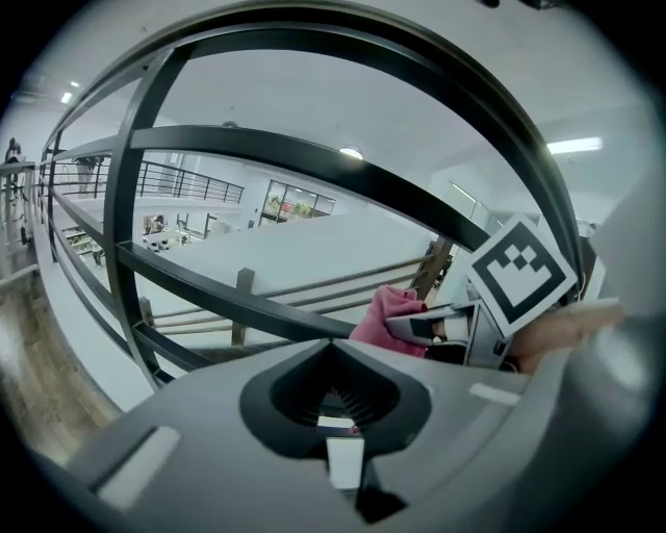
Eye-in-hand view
the surface at <339, 245> camera range ... 1.53 m
sensor-to-surface at <374, 213> distance ... 1.47 m
straight-line distance the surface at <219, 224> to the surface at <374, 213> ... 7.84 m
sensor-to-surface at <239, 171> distance ... 5.48 m
